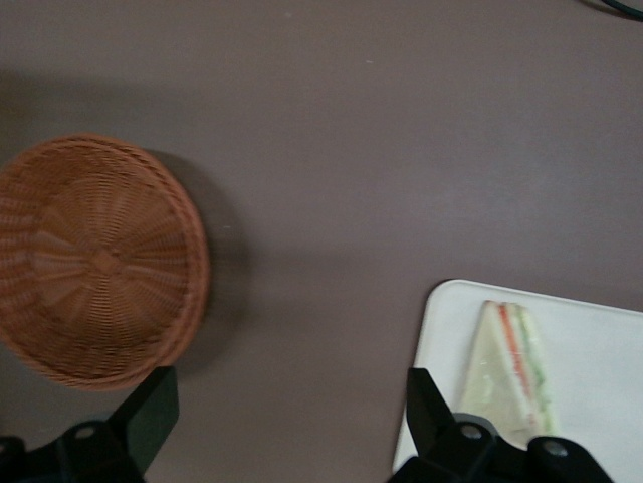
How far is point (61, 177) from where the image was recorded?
46.6cm

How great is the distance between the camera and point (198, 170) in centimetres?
46.7

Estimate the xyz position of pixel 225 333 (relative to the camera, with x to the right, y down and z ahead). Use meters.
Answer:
(-0.122, 0.107, 0.480)

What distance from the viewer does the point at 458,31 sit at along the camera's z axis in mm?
421

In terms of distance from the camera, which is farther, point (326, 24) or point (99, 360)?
point (99, 360)

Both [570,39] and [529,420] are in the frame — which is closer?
[570,39]

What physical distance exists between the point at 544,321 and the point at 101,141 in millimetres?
528

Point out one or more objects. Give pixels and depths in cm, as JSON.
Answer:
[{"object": "basket", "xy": [96, 257], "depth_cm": 47.9}, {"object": "tray", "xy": [602, 403], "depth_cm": 43.2}, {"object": "sandwich", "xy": [512, 363], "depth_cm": 43.9}]

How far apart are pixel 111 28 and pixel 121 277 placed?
30.0cm

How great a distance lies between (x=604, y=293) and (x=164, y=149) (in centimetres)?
53.0

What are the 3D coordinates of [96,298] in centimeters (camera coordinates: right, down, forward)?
(-28.4, 6.4, 48.4)

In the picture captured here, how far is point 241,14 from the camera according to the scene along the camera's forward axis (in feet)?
1.467

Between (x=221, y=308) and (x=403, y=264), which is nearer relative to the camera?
(x=403, y=264)

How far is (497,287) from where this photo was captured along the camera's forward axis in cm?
43.4

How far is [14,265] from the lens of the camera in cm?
48.0

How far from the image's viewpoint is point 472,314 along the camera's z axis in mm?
440

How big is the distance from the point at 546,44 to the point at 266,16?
1.009ft

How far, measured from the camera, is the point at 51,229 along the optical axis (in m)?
0.484
